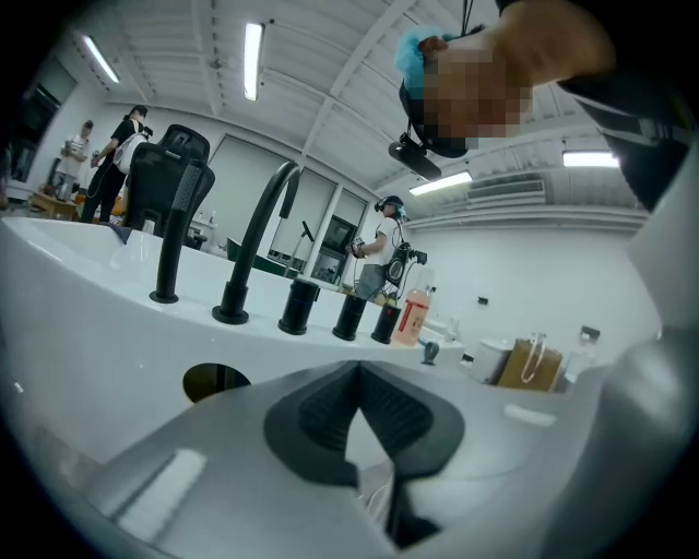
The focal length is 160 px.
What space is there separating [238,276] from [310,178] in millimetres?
3528

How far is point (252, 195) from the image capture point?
2555 mm

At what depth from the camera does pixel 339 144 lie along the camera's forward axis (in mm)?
2409

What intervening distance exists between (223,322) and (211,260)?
690 millimetres

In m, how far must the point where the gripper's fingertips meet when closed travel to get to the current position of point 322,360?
0.166

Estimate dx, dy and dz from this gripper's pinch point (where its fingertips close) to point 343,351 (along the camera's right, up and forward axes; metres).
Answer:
(-0.024, -0.067, 0.151)

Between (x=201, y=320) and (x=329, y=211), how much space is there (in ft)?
11.050

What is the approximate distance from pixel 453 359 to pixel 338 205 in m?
3.476

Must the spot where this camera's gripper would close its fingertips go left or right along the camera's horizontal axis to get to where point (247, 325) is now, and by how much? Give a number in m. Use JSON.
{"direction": "left", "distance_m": 0.155}

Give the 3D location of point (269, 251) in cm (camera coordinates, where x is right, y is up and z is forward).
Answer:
(-156.4, 51.6, 286.0)

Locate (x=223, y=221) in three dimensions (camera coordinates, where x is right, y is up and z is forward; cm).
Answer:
(-229.3, 103.2, 238.5)

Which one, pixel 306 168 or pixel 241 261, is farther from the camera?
pixel 306 168

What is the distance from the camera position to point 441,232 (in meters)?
3.391

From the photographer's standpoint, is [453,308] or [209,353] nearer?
[209,353]

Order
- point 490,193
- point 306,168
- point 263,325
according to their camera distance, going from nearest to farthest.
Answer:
point 263,325 → point 490,193 → point 306,168

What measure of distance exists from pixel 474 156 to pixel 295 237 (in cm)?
326.6

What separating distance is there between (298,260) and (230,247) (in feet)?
4.384

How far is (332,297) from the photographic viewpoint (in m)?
0.954

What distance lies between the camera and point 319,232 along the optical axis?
125.53 inches

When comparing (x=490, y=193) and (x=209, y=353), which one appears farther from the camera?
(x=490, y=193)

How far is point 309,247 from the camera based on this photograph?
320.3 cm

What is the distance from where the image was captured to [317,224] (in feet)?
10.546

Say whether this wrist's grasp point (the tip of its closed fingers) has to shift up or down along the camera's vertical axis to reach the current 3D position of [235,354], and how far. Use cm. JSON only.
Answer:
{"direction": "down", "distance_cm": 4.6}

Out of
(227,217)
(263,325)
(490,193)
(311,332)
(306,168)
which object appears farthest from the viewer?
(306,168)

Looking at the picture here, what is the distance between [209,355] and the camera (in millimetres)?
162

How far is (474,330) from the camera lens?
2320 millimetres

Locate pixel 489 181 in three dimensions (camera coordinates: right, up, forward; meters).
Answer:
(2.038, 1.457, 1.818)
